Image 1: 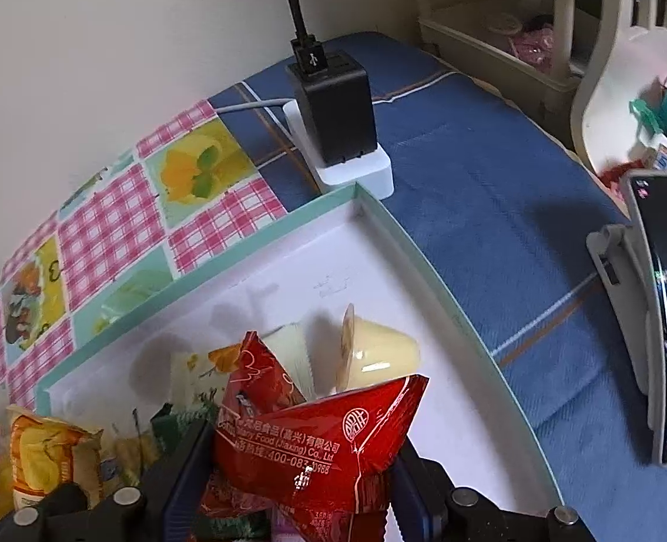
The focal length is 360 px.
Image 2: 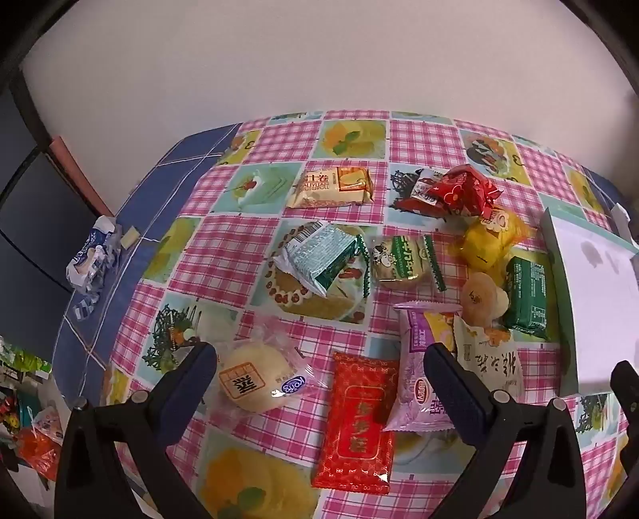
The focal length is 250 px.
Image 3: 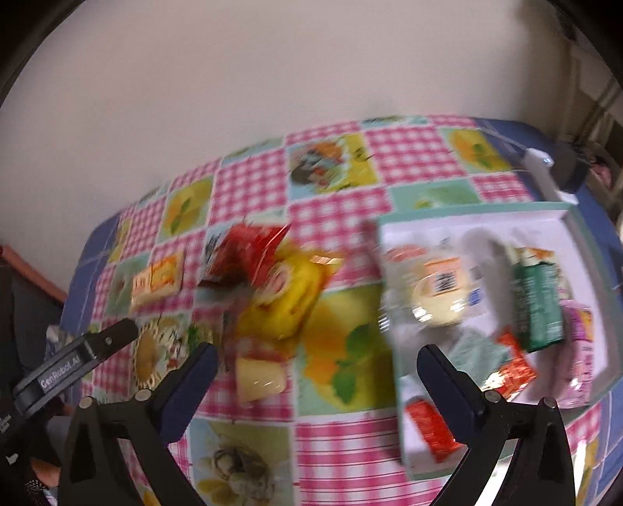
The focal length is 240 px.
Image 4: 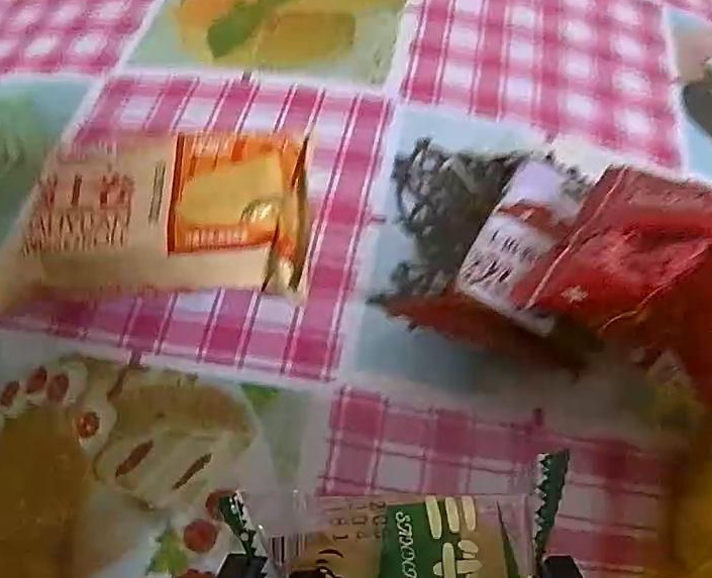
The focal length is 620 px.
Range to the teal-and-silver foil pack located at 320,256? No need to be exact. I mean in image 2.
~224 millimetres.
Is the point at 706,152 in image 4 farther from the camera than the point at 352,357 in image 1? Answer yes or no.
Yes.
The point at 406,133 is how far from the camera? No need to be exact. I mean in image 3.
~307 millimetres.
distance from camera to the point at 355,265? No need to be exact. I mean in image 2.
~245 millimetres.
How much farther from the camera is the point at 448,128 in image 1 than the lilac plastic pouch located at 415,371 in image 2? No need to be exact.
123 millimetres.
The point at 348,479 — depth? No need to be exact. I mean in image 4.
~165 millimetres.
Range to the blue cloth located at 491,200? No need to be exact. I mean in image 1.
~232 millimetres.
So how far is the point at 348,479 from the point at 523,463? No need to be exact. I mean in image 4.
~51 millimetres.
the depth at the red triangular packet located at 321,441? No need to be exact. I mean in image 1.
~88 millimetres.
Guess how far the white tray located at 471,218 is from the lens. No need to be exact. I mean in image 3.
~212 millimetres.
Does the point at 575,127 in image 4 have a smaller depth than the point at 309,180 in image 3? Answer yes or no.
Yes.
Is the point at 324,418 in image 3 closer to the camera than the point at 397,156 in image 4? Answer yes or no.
Yes.
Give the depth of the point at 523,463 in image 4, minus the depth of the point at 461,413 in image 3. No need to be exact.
110 millimetres.
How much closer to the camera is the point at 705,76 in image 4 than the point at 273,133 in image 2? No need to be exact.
148 millimetres.
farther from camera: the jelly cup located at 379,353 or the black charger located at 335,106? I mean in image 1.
The black charger.
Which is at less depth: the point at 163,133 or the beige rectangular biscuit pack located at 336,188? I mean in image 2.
The beige rectangular biscuit pack located at 336,188.
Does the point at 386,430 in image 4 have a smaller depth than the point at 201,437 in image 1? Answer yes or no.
No.
